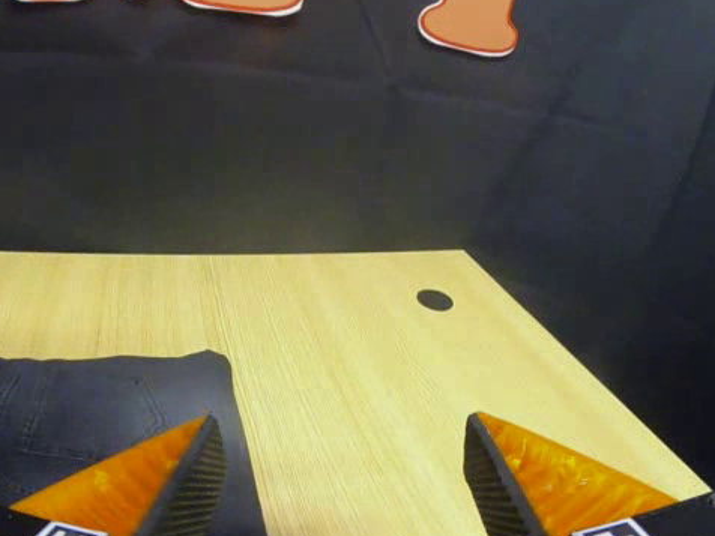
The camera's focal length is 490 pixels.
Q: Camera-to-point x=642, y=478 range?
a) 602 mm
b) 304 mm
c) 428 mm
A: c)
Q: the depth at point x=242, y=206?
a) 631 mm
b) 228 mm
c) 379 mm
d) 1051 mm
A: a)
Q: Tell me how much more distant point x=439, y=162 is than point x=3, y=299.
a) 198 mm
b) 346 mm
c) 605 mm
A: a)
Q: From this vantage point, how far off is point x=496, y=316?
a) 684 mm
b) 1388 mm
A: a)
Q: Which of point x=681, y=186 and point x=244, y=75 is at the greater distance from the camera?
a) point x=244, y=75
b) point x=681, y=186
A: b)
Q: Work out how far point x=642, y=478 is from point x=496, y=316.
a) 678 mm
b) 344 mm
c) 245 mm
d) 483 mm
A: b)
Q: Work out how far point x=681, y=186 is from point x=439, y=162.
a) 848 mm
b) 605 mm
A: b)
